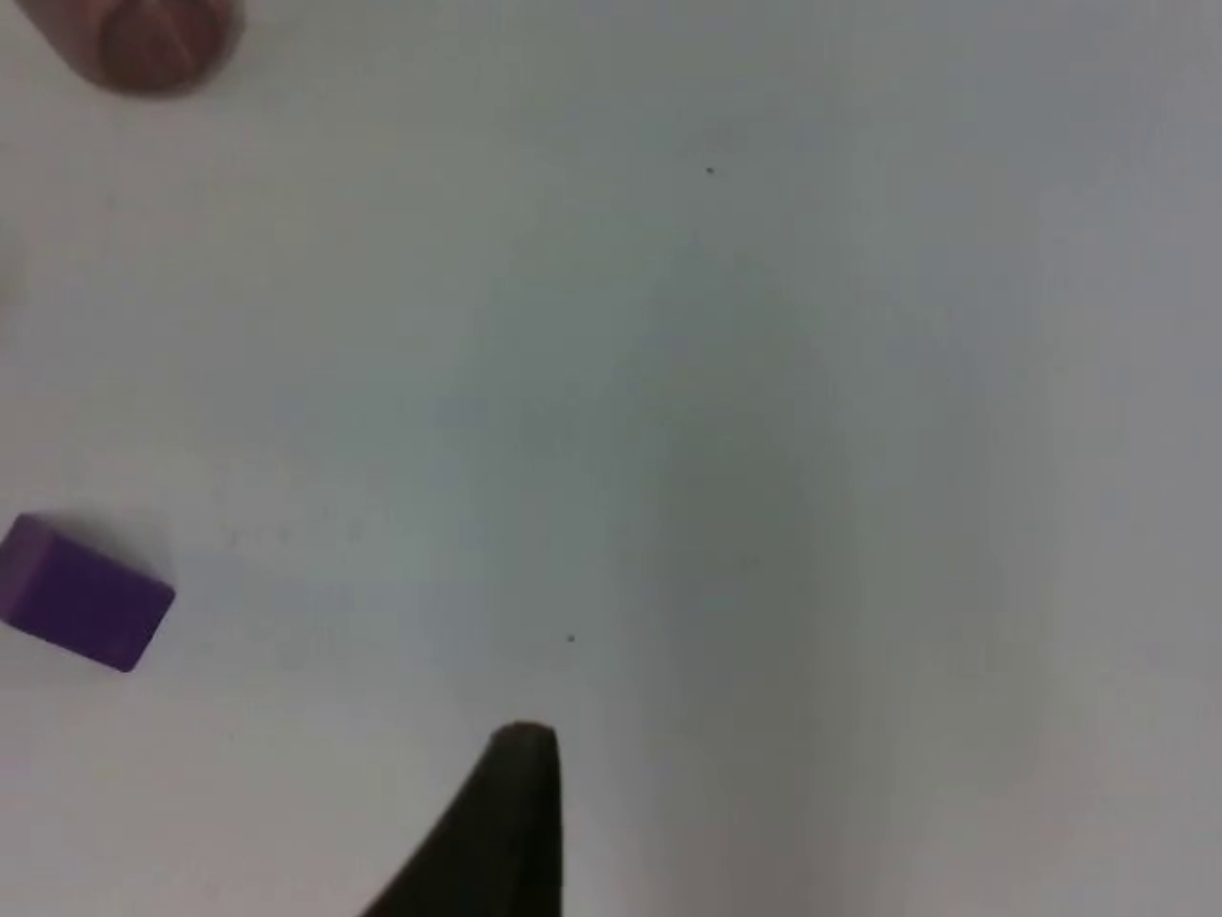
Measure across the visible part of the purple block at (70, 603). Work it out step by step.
True size ≈ 2.8 cm
Edge pixels: (51, 641), (96, 553)
Size in the image = √((96 − 51)² + (641 − 553)²) = 99 px
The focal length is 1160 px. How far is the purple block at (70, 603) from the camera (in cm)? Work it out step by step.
Depth = focal length × true size / size in the image = 1160 × 2.8 / 99 = 32.8 cm
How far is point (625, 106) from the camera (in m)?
0.421
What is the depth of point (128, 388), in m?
0.394
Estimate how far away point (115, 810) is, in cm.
35.9
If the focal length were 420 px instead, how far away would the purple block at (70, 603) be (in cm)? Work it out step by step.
Depth = focal length × true size / size in the image = 420 × 2.8 / 99 = 11.9 cm
